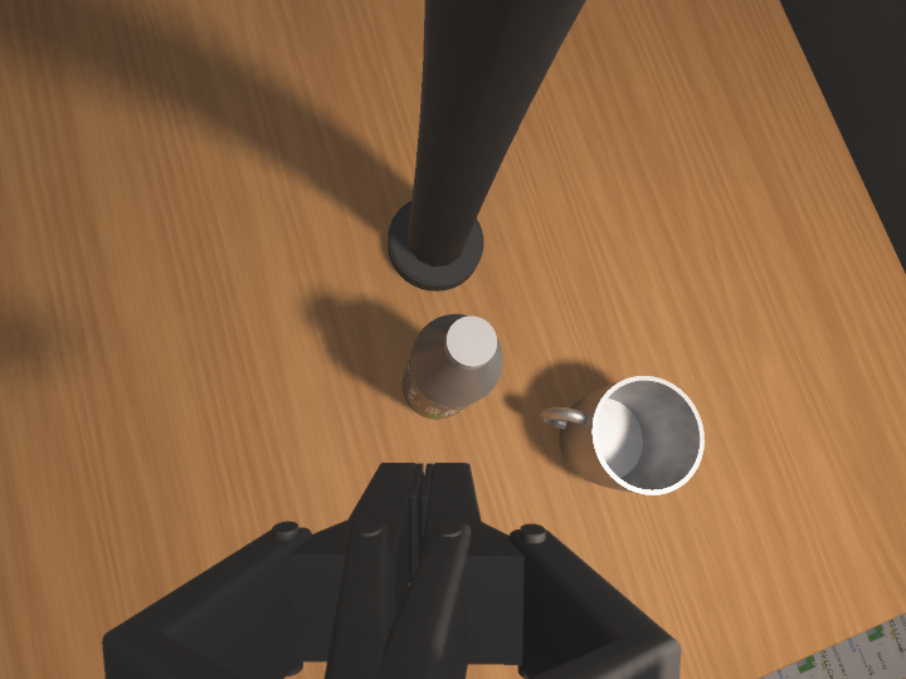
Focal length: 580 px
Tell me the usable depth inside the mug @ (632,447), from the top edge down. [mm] 91
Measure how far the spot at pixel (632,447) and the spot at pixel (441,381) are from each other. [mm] 250
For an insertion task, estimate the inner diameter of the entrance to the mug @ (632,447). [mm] 84
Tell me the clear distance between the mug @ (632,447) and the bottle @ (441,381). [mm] 56
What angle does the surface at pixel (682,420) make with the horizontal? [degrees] 89
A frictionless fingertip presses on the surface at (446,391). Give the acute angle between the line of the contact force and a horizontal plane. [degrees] 25
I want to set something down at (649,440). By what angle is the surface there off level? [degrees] 85
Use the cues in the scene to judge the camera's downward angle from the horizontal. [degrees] 76
